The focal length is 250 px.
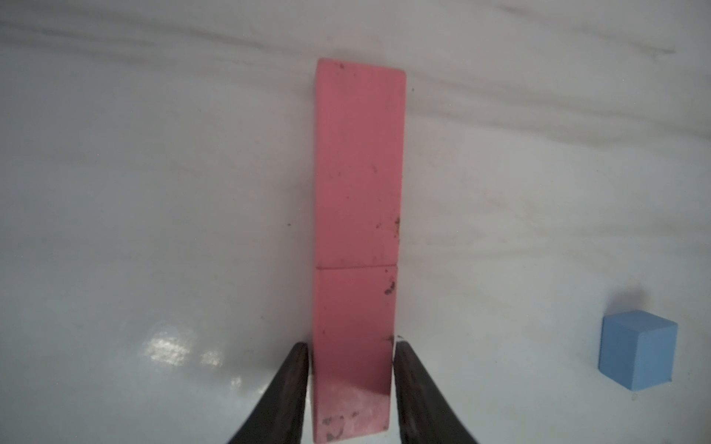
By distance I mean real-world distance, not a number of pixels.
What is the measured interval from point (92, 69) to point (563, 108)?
0.174m

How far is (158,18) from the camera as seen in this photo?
2.92 inches

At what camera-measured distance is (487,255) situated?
0.111m

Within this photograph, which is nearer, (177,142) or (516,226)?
(177,142)

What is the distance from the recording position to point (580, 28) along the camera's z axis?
0.108 meters

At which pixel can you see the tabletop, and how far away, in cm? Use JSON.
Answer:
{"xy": [154, 193], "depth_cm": 7.9}

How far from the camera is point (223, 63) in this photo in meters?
0.079

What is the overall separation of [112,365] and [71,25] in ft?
0.320

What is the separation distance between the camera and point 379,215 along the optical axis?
0.079 metres

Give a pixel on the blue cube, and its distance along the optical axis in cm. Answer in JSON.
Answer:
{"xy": [637, 356], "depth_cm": 12.2}

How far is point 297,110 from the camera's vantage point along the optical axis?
86 mm

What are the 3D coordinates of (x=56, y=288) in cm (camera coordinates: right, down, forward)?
(-9.1, 2.1, 7.7)

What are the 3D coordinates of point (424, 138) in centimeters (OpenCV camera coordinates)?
(2.8, -2.9, 9.8)

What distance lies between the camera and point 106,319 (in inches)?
3.18

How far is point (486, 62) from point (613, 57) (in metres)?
0.068

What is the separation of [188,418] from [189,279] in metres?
0.049

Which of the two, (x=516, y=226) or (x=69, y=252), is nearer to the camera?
(x=69, y=252)

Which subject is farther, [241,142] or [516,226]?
[516,226]

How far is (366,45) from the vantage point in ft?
0.291
